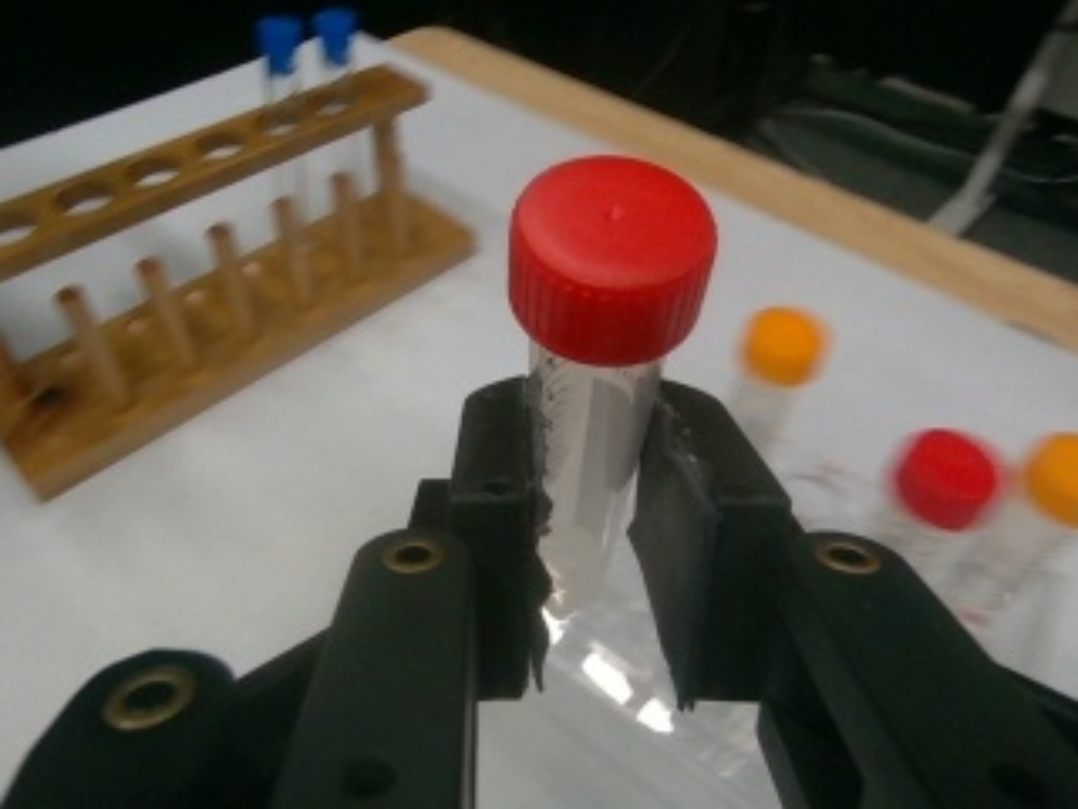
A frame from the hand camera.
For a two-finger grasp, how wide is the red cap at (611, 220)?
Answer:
15 millimeters
